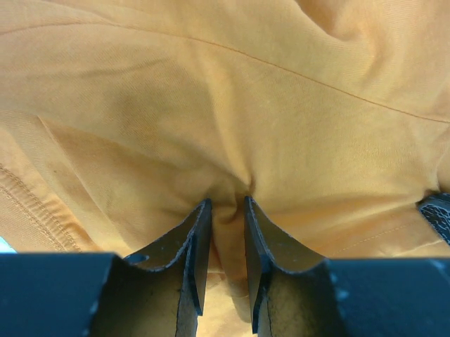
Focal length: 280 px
After going 0.3 in forward, am I still short of the cloth at (x=148, y=108)? Yes or no?
yes
For alignment with the cloth at (x=148, y=108), is a left correction of the hand required? Yes or no?
yes
